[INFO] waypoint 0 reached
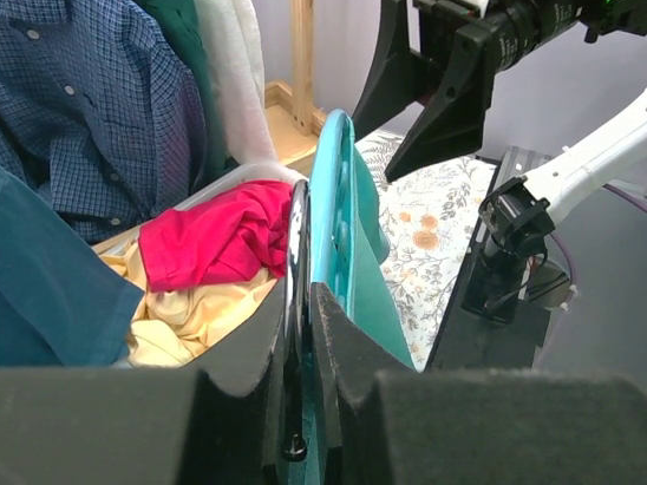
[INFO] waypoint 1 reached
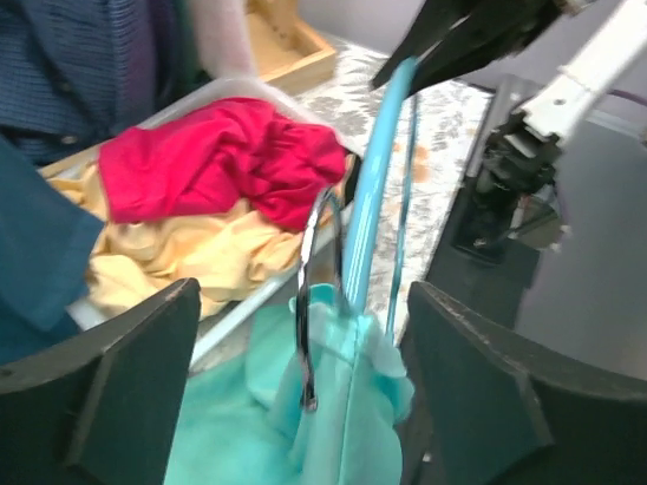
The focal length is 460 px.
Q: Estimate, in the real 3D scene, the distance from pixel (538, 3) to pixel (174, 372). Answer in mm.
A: It comes to 235 mm.
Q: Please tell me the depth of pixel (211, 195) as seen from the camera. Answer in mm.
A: Its depth is about 456 mm.
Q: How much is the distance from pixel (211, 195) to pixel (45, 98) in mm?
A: Around 280 mm.
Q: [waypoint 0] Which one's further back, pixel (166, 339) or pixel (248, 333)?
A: Pixel (166, 339), I'd say.
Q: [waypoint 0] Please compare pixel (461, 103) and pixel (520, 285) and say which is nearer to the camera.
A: The nearer one is pixel (461, 103).
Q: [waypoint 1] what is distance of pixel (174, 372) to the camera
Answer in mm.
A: Around 124 mm.
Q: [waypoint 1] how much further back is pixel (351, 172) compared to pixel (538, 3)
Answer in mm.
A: My estimate is 303 mm.
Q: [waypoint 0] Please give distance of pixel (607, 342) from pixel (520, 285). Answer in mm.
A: It's about 128 mm.
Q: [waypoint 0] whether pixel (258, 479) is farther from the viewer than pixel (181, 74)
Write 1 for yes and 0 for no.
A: 0
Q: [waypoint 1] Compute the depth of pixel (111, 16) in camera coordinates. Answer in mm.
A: Pixel (111, 16) sits about 427 mm away.
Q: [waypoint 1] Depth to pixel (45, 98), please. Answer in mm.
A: Roughly 548 mm.
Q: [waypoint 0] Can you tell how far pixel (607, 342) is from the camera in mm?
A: Somewhere near 627 mm.
